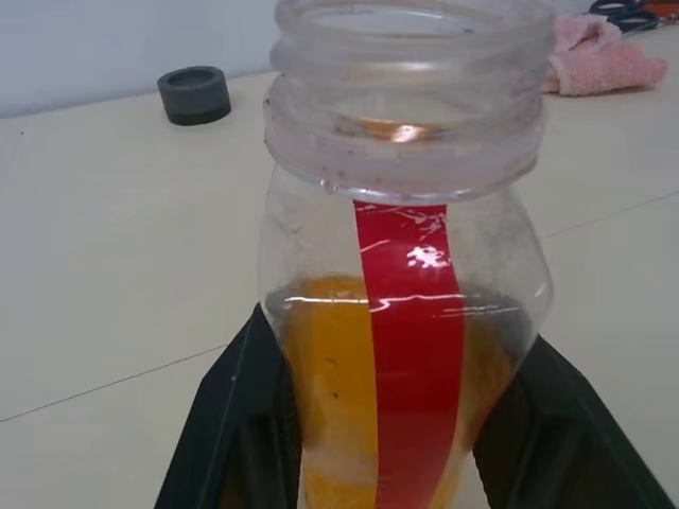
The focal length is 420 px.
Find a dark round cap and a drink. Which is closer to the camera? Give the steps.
Dark round cap: at (196, 94), depth ≈ 37.9 cm
Drink: at (330, 393), depth ≈ 6.4 cm
Compare the depths: 6.4 < 37.9
Closer: drink
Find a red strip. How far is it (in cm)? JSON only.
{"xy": [413, 351], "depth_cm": 5.9}
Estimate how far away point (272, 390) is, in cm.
6.2
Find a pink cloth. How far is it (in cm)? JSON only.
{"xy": [599, 55], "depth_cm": 40.0}
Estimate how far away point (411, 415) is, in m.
0.062
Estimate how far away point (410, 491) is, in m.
0.072
